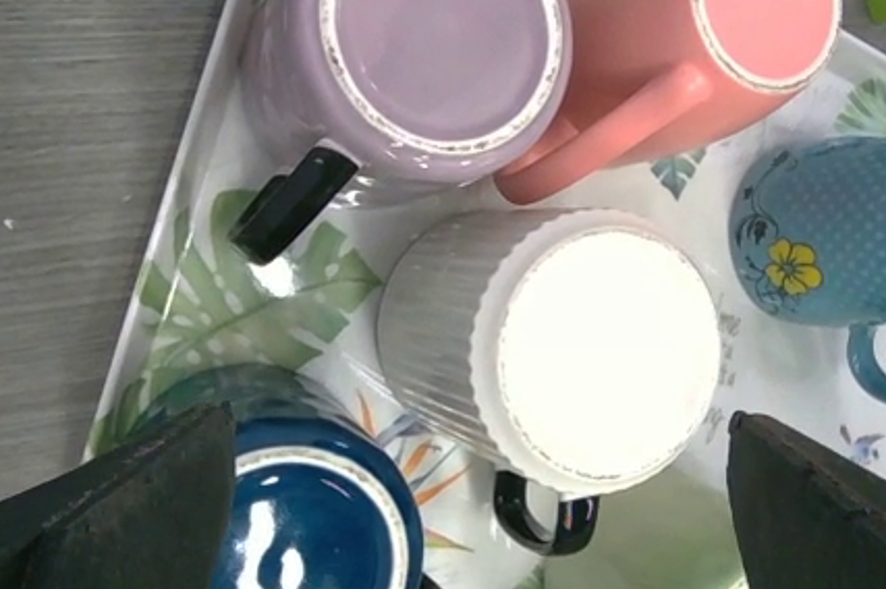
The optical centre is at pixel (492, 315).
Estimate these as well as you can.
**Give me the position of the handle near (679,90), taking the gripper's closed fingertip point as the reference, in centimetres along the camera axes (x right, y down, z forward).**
(5.8, -8.4, 11.6)

